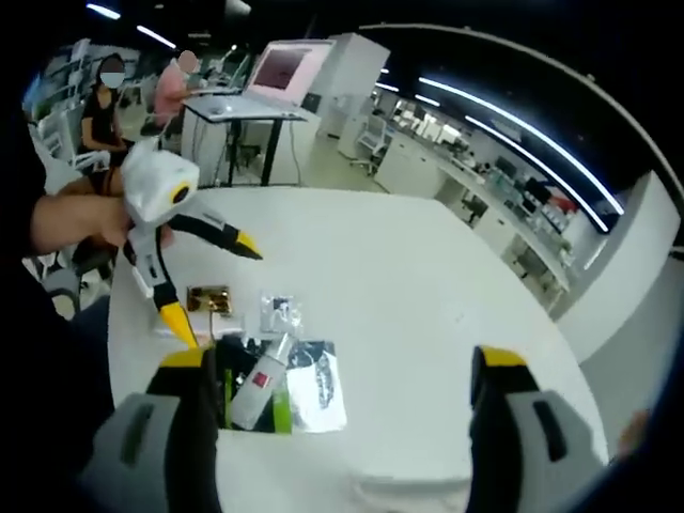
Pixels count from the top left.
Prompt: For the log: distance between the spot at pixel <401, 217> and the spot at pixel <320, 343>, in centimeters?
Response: 55.7 cm

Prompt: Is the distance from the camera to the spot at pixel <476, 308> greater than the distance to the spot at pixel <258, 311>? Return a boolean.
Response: true

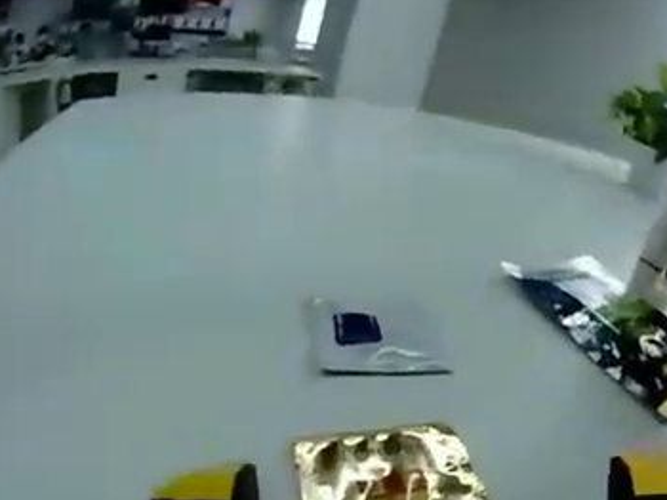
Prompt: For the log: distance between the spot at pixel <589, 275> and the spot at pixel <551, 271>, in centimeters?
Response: 4.3 cm

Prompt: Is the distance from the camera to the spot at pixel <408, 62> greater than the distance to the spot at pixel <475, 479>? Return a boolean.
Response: true

